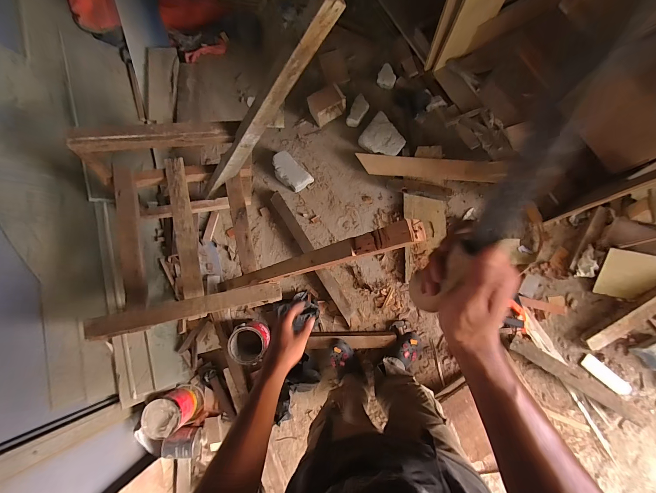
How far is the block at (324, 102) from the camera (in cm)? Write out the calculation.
Endpoints: (311, 115), (343, 94)
Actual size ≈ 19.2 cm
Apparent size = sqrt((343 - 311)^2 + (115 - 94)^2) = 38 px
Focal length ≈ 290 px
Depth = focal length * actual size / apparent size = 290 * 19.2 / 38 = 146.5 cm
